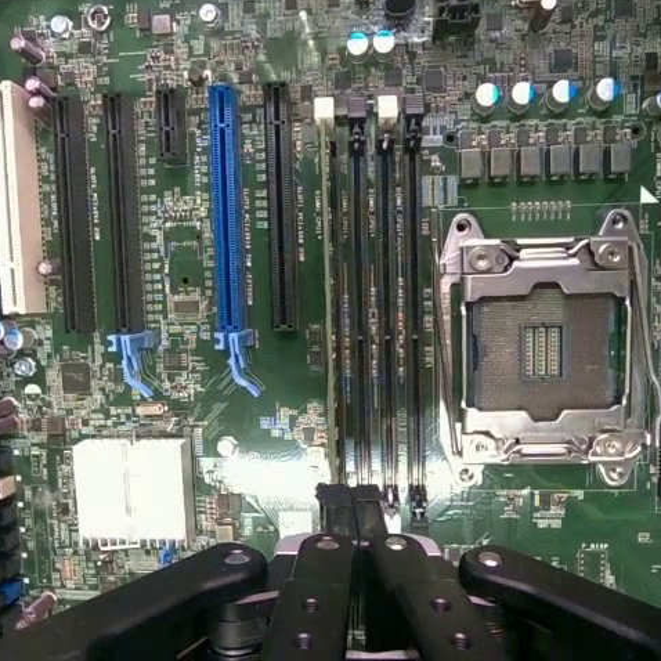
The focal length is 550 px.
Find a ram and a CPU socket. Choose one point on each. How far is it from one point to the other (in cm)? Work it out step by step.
Ram: pixel (332, 303), depth ≈ 20.8 cm
CPU socket: pixel (545, 343), depth ≈ 20.3 cm
Offset in the image plane ≈ 8.1 cm
Depth offset = 20.8 - 20.3 = 0.5 cm
Distance = √(offset in the image plane² + depth offset²) = √(8.1² + 0.5²) = 8.1 cm
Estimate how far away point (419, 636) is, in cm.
7.6
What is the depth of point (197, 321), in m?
0.215
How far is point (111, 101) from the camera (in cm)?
20.2
